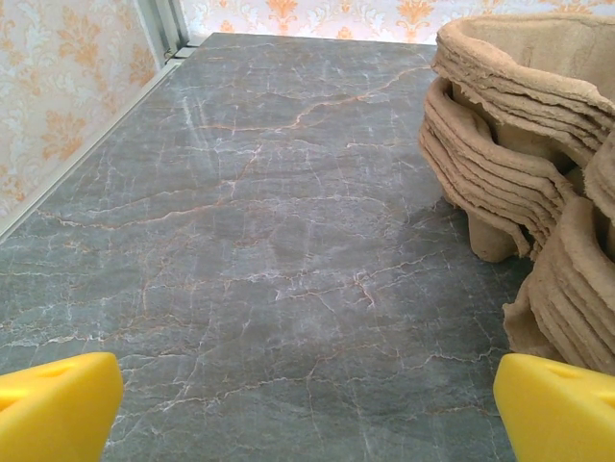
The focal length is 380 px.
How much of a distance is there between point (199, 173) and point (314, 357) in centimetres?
15.7

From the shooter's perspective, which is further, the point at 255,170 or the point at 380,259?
the point at 255,170

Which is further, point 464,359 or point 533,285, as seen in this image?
point 464,359

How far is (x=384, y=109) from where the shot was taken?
0.31 metres

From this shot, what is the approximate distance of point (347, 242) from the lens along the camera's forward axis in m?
0.22

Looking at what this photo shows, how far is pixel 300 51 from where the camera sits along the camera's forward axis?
0.39 meters

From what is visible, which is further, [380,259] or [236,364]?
[380,259]

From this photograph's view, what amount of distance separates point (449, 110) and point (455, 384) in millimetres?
121

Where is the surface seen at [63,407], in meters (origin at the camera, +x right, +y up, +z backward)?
(-0.047, -0.035, -0.074)

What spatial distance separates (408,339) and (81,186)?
240 millimetres

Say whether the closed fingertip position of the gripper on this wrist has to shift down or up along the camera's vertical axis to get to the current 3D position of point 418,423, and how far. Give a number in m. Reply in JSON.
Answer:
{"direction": "down", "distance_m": 0.044}

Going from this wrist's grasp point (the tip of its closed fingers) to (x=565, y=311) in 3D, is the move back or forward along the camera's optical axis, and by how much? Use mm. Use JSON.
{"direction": "forward", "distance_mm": 19}

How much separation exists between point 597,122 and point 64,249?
265mm

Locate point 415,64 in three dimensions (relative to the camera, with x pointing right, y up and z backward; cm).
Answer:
(10.6, 15.7, -35.4)

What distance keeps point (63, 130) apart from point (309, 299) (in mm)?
315

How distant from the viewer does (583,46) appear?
0.18m

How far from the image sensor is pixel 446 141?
0.17 meters

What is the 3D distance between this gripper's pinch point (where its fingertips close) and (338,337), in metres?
0.09

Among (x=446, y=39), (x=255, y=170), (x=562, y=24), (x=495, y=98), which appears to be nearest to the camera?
(x=495, y=98)

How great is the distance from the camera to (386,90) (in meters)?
0.33

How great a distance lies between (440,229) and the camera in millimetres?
221

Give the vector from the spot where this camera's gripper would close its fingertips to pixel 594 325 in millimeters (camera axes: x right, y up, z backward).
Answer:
(78, 9, -8)

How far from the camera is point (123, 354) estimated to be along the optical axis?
0.18 meters

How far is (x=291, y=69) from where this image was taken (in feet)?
1.19

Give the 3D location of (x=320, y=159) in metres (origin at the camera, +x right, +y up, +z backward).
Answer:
(0.013, 0.052, -0.270)

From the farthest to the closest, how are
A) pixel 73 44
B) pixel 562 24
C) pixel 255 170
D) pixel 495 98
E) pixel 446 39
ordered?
1. pixel 73 44
2. pixel 255 170
3. pixel 562 24
4. pixel 446 39
5. pixel 495 98

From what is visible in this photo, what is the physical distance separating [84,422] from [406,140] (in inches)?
10.13
